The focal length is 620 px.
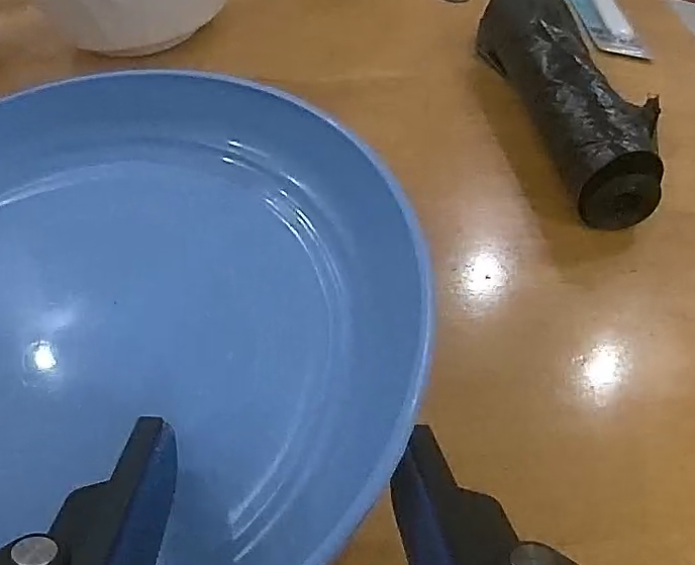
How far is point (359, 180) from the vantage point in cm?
15.4

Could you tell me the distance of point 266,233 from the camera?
165 mm

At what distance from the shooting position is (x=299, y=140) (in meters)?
0.166

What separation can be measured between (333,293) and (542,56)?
14.8 cm

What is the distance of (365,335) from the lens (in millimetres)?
139

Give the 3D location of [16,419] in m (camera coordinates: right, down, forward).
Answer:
(-0.088, 0.038, 0.148)

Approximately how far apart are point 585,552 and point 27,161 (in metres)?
0.209

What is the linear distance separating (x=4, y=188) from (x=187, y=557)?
14.0 centimetres

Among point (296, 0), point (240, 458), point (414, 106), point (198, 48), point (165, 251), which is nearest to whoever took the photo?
point (240, 458)

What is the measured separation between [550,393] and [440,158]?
0.103m

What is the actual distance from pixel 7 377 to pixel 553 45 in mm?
230

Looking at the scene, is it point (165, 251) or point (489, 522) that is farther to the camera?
point (165, 251)

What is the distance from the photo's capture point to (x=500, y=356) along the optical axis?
181 millimetres

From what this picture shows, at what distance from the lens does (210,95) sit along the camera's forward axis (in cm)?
17.8

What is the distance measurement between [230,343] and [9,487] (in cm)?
7.0

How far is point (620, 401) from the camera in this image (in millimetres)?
172

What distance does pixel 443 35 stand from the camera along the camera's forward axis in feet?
0.960

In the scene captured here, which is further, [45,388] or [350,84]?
[350,84]

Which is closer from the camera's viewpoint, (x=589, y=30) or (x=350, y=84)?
(x=350, y=84)

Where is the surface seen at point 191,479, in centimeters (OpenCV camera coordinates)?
(-3.5, 4.5, 13.3)

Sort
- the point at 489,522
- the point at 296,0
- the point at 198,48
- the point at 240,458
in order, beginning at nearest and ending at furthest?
1. the point at 489,522
2. the point at 240,458
3. the point at 198,48
4. the point at 296,0

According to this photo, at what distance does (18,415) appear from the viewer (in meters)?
0.149

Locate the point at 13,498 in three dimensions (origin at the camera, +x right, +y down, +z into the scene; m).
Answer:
(-0.083, 0.055, 0.133)
